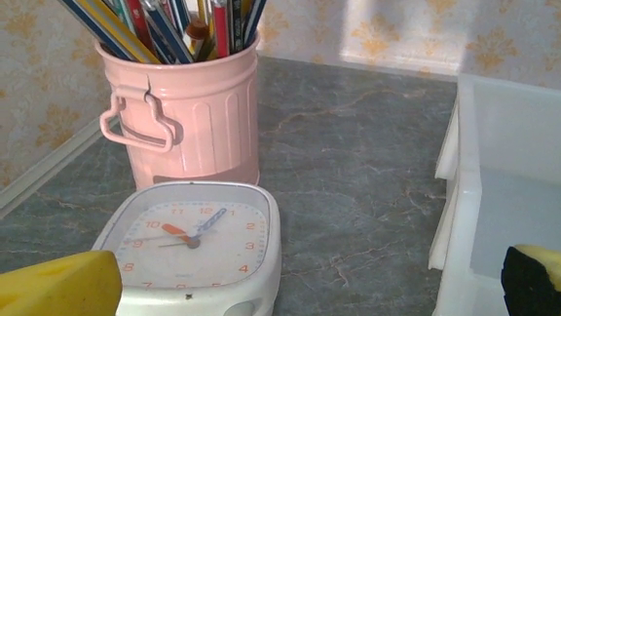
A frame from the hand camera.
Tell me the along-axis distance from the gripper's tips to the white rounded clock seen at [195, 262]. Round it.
Approximately 3 inches.

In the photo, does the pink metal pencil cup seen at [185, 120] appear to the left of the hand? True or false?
true

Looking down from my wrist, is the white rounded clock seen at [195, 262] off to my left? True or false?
true

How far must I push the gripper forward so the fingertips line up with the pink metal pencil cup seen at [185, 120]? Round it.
Something like 5 inches.

